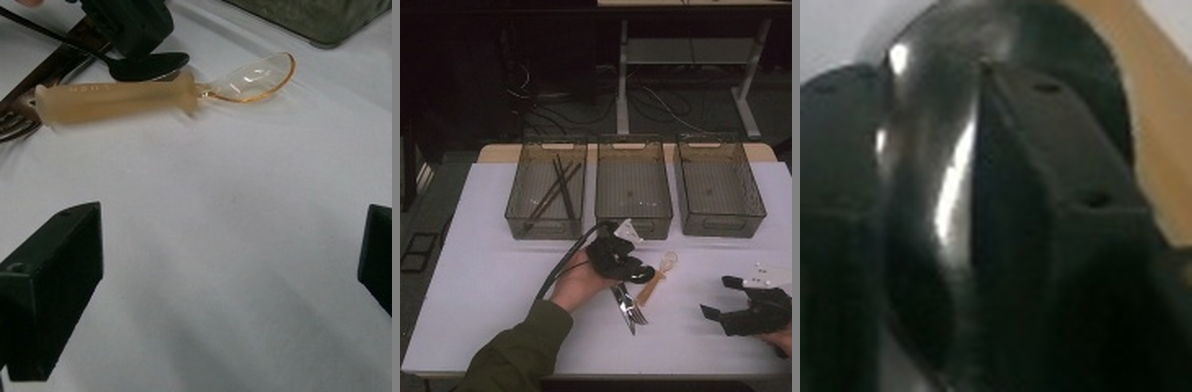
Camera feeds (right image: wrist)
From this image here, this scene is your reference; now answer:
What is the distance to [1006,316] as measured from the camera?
0.09m

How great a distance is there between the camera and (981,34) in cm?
9.8

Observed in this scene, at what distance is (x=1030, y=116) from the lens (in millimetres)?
88

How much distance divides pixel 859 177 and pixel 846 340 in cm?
1.4

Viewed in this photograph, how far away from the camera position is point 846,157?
82mm

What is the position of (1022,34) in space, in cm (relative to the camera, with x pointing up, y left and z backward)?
(1.8, -0.3, -9.9)

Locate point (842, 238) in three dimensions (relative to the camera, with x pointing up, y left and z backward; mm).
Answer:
(-4, 13, -74)

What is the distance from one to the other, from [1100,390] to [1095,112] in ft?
0.10

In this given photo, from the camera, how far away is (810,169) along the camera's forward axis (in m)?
0.08

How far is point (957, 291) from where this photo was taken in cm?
9.2

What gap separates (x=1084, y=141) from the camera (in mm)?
86

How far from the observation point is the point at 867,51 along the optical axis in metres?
0.13

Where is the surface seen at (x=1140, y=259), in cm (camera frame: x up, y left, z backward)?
(-0.5, -1.1, -7.6)

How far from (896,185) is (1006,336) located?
0.02 metres

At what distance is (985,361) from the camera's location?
92 millimetres
